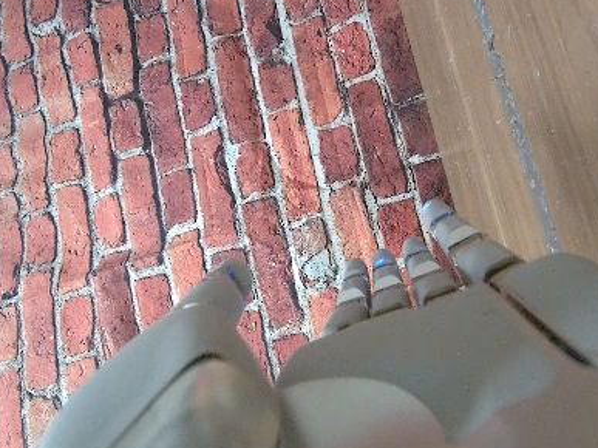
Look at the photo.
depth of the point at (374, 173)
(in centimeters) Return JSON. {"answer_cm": 53}
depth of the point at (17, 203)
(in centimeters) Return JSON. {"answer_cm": 70}
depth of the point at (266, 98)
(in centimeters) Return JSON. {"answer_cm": 60}
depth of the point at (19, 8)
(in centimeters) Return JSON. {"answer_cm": 76}
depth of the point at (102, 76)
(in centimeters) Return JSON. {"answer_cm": 68}
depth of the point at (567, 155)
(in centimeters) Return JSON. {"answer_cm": 19}
